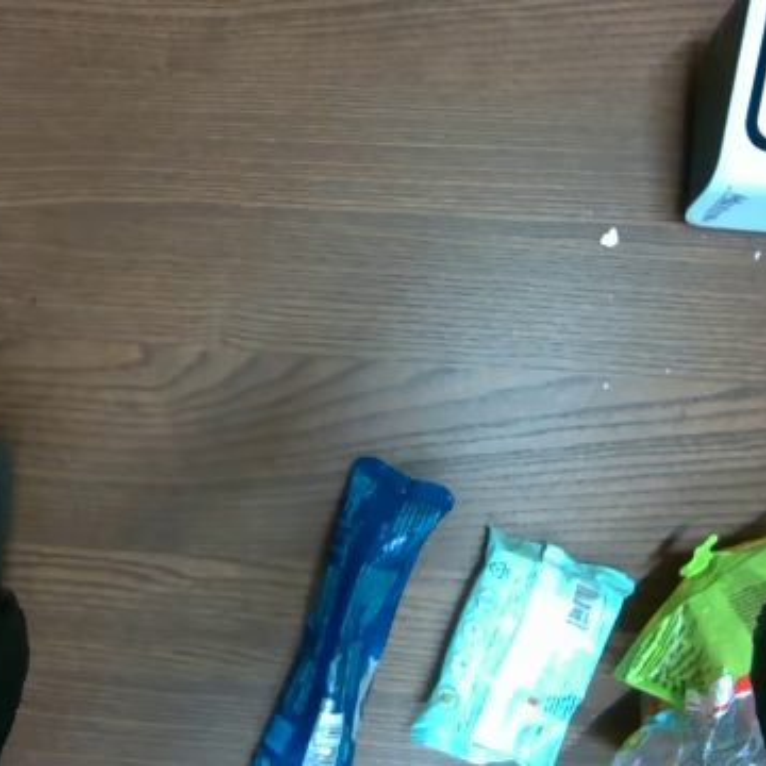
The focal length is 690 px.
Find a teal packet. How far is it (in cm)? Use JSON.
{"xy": [543, 603], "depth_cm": 37.3}
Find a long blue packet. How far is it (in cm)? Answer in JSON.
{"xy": [398, 507], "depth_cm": 37.7}
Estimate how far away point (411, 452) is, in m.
0.41
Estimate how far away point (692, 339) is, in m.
0.41
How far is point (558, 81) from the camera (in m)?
0.42
